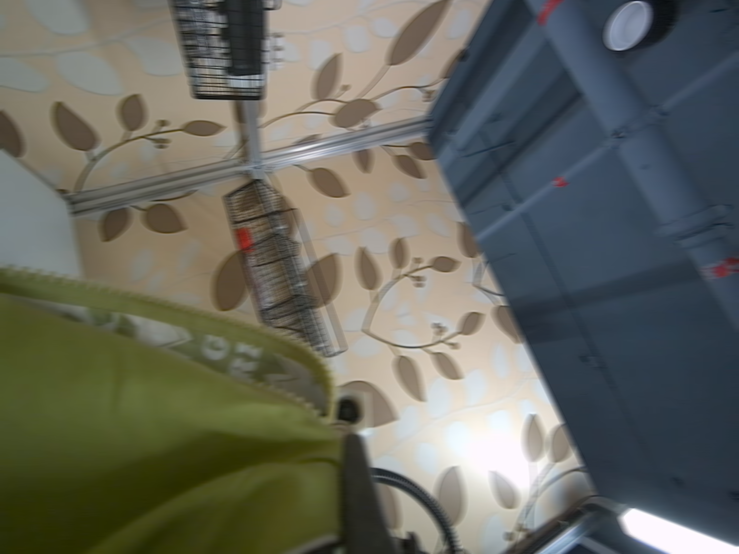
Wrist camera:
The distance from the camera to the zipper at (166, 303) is 10.8 cm.
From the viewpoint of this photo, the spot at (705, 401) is 239.6 cm away.
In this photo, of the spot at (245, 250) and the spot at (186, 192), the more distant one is the spot at (186, 192).
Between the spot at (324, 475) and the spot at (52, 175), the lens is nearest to the spot at (324, 475).
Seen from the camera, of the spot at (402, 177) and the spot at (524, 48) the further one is the spot at (524, 48).
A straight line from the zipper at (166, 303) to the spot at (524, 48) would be 280.9 cm long.
